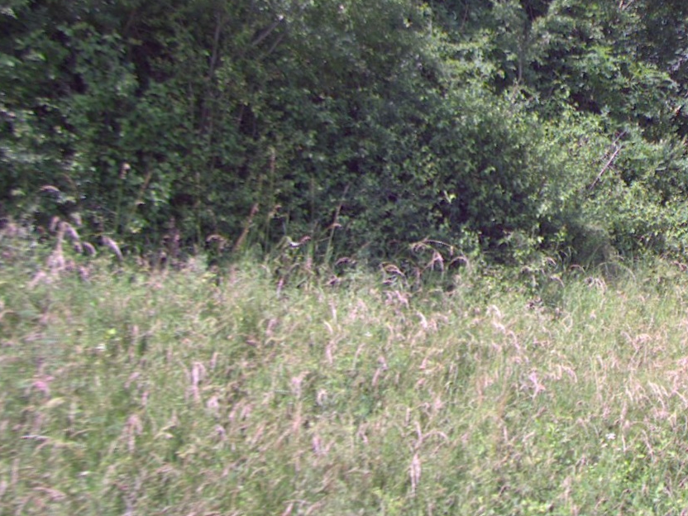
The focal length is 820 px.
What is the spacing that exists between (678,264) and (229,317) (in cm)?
657

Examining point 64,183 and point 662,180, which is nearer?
point 64,183

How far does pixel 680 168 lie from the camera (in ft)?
37.7

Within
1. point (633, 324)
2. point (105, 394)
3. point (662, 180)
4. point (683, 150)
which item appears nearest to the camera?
point (105, 394)

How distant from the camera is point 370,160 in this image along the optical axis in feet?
26.0

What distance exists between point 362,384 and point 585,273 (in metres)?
4.55

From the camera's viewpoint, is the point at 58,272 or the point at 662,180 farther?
the point at 662,180

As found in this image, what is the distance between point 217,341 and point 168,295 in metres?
0.43

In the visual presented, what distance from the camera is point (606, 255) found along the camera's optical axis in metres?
9.60

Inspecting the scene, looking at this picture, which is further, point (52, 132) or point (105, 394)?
point (52, 132)

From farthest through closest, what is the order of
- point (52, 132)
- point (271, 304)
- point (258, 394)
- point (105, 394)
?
1. point (52, 132)
2. point (271, 304)
3. point (258, 394)
4. point (105, 394)

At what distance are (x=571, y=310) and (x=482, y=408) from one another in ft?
8.14

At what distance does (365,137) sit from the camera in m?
7.97

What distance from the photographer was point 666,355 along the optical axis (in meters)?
7.51

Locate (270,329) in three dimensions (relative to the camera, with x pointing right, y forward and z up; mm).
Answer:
(-507, 6019, -497)

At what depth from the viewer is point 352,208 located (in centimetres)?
779

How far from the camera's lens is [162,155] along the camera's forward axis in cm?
690

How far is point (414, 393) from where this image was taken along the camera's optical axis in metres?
5.76

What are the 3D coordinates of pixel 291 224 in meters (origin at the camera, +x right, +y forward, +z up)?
(-0.43, 7.34, 0.27)

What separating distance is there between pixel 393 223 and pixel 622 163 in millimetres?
4810

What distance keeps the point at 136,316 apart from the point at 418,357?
201 centimetres

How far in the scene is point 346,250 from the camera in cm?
752

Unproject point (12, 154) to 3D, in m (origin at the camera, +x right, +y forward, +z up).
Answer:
(-2.18, 6.03, 0.65)
